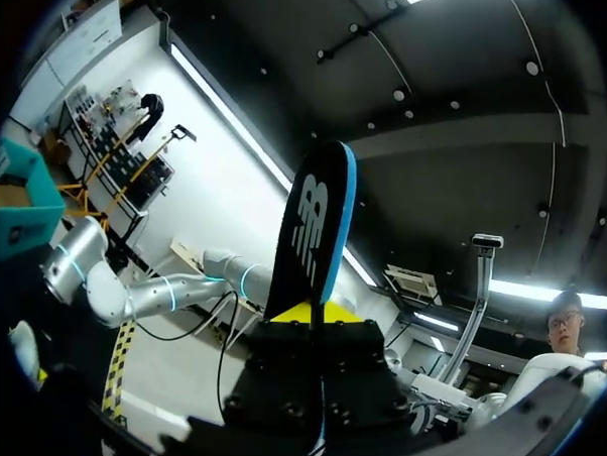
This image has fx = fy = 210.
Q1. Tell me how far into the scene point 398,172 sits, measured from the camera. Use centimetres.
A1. About 262.1 centimetres.

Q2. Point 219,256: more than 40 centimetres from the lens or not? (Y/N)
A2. Y.

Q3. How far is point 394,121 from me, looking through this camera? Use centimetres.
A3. About 184.9 centimetres.

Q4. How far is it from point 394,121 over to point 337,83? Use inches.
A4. About 34.0 inches.

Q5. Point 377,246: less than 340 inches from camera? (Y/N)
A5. Y.

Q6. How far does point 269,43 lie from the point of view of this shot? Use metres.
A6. About 2.049 metres.

